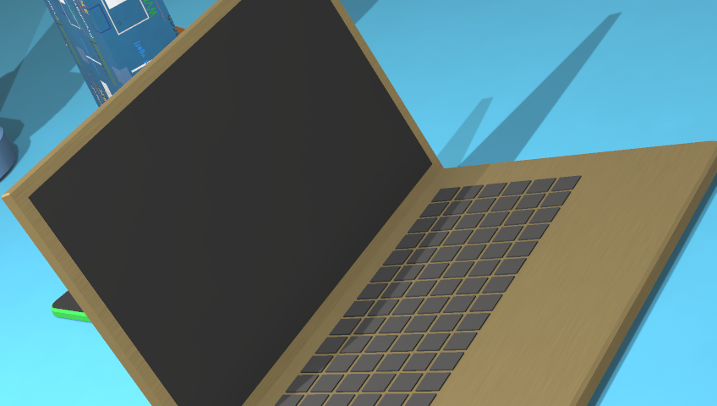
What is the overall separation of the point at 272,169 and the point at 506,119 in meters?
0.256

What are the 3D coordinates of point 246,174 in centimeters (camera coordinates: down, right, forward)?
(-1.8, -7.0, 103.1)

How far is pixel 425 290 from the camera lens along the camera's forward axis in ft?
3.390

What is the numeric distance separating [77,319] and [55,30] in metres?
0.803

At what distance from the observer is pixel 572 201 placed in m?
1.061

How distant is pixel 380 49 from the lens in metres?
1.474

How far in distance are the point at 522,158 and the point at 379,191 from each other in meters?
0.117

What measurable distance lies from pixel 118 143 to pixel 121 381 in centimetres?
22.3

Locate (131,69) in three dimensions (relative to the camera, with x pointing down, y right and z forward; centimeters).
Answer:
(-11.0, -18.7, 135.1)

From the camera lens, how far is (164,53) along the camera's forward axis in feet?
3.294

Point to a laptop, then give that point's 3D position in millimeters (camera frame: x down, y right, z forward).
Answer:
(340,232), at (19, -12, 1084)

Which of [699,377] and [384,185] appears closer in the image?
[699,377]

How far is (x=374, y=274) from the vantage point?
1.078m

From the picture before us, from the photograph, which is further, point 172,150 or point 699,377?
point 172,150

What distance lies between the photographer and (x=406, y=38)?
4.833 feet

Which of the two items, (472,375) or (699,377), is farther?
(472,375)

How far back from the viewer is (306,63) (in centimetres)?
109.7

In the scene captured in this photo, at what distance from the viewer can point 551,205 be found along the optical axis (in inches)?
41.97
